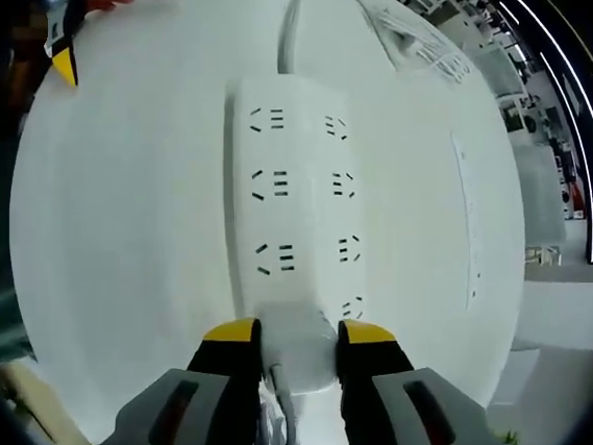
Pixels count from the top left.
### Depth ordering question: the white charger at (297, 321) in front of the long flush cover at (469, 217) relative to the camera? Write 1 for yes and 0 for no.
1

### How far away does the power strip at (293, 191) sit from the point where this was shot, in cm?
About 13.7 centimetres

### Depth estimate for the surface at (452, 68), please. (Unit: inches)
About 10.8 inches

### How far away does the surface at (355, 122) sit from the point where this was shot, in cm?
About 19.7 centimetres

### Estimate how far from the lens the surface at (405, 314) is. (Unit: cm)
About 20.4 centimetres

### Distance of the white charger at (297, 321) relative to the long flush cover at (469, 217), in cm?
About 32.2 centimetres

